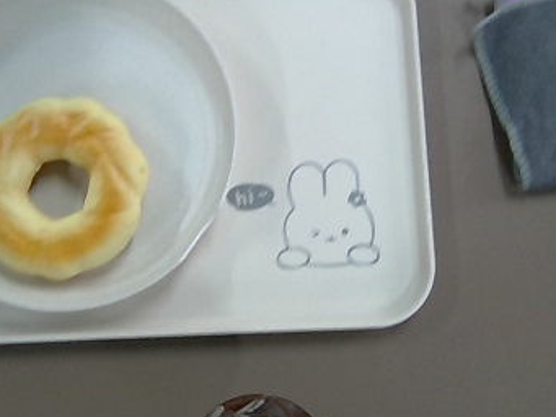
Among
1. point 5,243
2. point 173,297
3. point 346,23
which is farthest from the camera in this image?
point 346,23

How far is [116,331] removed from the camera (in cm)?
43.3

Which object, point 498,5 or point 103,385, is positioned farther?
point 498,5

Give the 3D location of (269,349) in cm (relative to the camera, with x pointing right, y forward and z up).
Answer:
(-0.5, 44.1, -8.3)

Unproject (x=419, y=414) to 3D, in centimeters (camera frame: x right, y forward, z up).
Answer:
(8.1, 44.0, -11.8)

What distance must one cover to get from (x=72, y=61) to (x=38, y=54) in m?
0.022

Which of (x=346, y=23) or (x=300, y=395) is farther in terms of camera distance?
(x=346, y=23)

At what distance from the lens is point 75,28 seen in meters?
0.457

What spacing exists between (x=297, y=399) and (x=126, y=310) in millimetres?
113

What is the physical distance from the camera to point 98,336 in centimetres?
42.8

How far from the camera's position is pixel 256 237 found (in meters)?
0.449

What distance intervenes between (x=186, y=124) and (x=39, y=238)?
11.1 centimetres

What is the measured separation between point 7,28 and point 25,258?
0.477 feet

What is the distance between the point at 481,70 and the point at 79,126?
24.3 centimetres

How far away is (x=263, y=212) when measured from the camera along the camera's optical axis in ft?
1.481

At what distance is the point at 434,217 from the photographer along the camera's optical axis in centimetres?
45.7

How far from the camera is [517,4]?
0.464m

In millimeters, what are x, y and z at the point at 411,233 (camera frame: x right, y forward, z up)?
(78, 453, -15)

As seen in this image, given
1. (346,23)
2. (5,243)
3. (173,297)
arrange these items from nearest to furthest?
1. (5,243)
2. (173,297)
3. (346,23)

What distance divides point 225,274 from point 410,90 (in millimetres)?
158

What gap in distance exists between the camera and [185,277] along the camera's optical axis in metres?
0.444

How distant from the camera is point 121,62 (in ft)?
1.501

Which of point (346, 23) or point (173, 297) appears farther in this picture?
point (346, 23)
